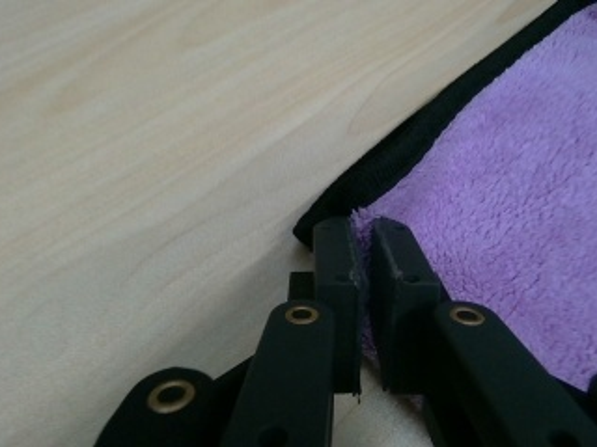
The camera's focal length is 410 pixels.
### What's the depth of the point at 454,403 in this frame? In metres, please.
From the lens, the point at 454,403 is about 0.066 m away.

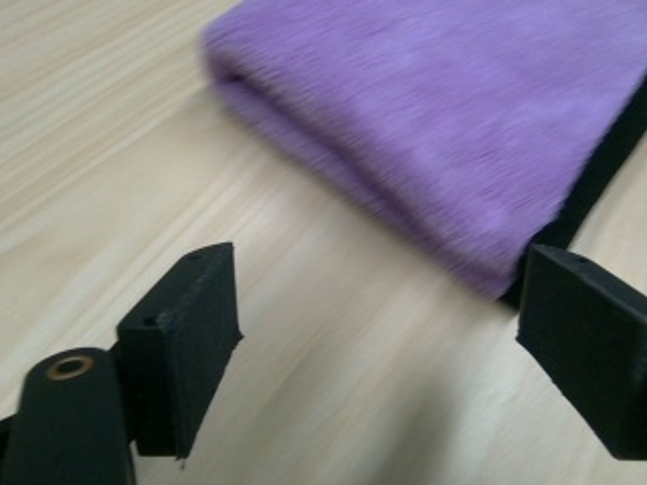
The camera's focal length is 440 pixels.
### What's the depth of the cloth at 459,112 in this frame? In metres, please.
From the lens, the cloth at 459,112 is about 0.169 m away.

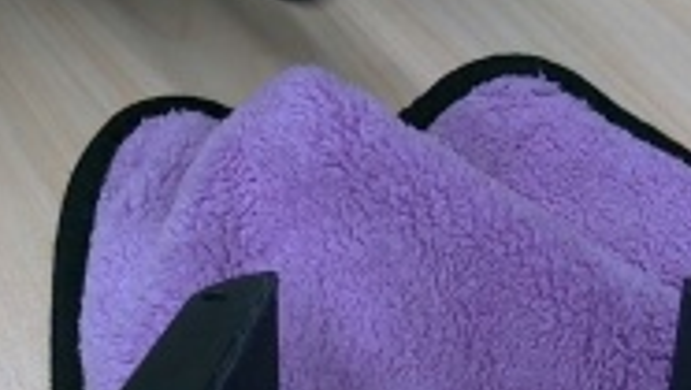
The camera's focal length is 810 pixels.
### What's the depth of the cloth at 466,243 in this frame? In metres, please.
From the lens, the cloth at 466,243 is about 0.142 m away.

